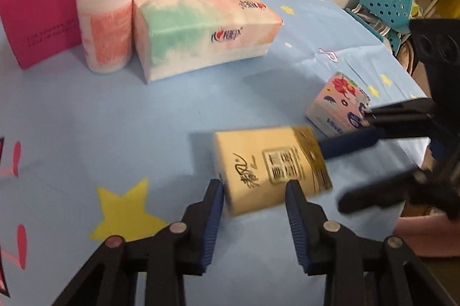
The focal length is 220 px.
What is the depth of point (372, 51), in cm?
37.0
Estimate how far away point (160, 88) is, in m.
0.161
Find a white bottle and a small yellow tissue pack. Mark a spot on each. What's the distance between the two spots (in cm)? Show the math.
White bottle: at (106, 12), depth ~ 10.7 cm
Small yellow tissue pack: at (272, 164), depth ~ 13.0 cm
Difference in the image plane ~ 15.0 cm
Depth difference = 13.0 - 10.7 = 2.3 cm
Straight-line distance = sqrt(difference in the image plane**2 + depth difference**2) = sqrt(15.0**2 + 2.3**2) = 15.2 cm
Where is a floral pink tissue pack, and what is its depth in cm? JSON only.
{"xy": [337, 107], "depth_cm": 18.2}
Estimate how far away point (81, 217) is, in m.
0.094
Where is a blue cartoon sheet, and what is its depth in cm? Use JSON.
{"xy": [120, 121], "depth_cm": 13.5}
